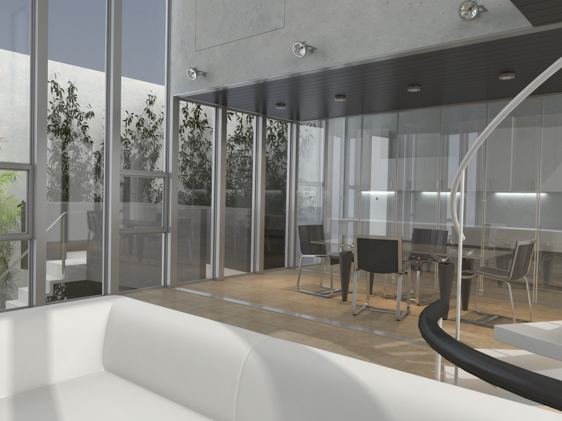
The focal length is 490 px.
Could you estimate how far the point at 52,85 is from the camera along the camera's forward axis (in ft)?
18.4

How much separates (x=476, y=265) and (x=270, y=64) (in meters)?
3.92

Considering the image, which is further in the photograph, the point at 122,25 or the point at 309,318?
the point at 122,25

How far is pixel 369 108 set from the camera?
7434 millimetres

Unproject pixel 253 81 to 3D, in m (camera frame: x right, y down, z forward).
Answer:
(-0.32, -1.53, 5.77)

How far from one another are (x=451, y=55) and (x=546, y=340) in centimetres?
345

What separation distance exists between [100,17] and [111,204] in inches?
91.1

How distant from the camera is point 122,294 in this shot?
634cm

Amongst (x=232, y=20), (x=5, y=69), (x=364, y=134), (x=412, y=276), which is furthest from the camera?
(x=364, y=134)

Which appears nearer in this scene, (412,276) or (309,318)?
(309,318)

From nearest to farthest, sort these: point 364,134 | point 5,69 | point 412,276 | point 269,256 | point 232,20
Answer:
point 5,69
point 232,20
point 412,276
point 364,134
point 269,256

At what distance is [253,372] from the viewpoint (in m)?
1.93

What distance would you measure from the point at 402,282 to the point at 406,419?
20.3ft

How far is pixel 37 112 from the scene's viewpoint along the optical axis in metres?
5.37

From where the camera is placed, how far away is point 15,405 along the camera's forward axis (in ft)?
6.95

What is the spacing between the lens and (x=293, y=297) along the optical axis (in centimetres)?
640

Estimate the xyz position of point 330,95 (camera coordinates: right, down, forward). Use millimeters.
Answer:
(657, -1544, 6506)

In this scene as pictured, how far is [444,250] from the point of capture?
223 inches

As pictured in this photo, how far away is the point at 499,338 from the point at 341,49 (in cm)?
366

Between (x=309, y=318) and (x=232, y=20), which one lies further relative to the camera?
(x=232, y=20)

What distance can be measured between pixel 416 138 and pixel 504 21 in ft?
11.3

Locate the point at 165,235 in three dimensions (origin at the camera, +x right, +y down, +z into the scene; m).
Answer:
(-1.63, 0.35, 6.86)

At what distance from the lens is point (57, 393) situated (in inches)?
88.3
